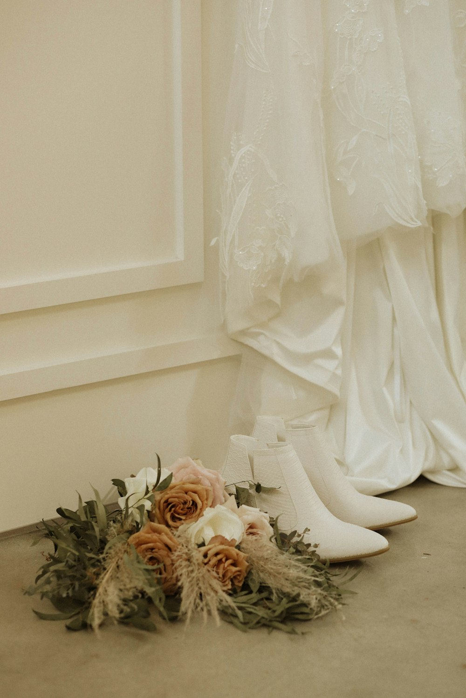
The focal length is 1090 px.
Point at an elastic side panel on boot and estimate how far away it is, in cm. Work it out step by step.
Pixel: (277, 495)
Edges: (262, 452), (288, 530)
Size in the image = √((288 - 262)² + (530 - 452)²) = 82 px
Actual size ≈ 11.8 cm
Distance = focal length · actual size / size in the image = 1090 · 11.8 / 82 = 156.9 cm
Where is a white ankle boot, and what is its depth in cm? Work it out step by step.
Pixel: (297, 499)
Edges: (230, 442), (369, 556)
Size in the image = √((369 - 230)² + (556 - 442)²) = 180 px
Actual size ≈ 25.6 cm
Distance = focal length · actual size / size in the image = 1090 · 25.6 / 180 = 155.0 cm
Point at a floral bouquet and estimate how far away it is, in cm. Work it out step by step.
Pixel: (179, 556)
Edges: (44, 553), (327, 567)
Size in the image = √((327 - 44)² + (567 - 553)²) = 283 px
Actual size ≈ 37.0 cm
Distance = focal length · actual size / size in the image = 1090 · 37.0 / 283 = 142.5 cm
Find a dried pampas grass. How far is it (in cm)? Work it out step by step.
Pixel: (291, 575)
Edges: (241, 541), (339, 607)
Size in the image = √((339 - 241)² + (607 - 541)²) = 118 px
Actual size ≈ 15.4 cm
Distance = focal length · actual size / size in the image = 1090 · 15.4 / 118 = 142.3 cm
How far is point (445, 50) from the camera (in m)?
1.775
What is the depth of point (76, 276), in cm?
167.8
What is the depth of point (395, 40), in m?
1.730
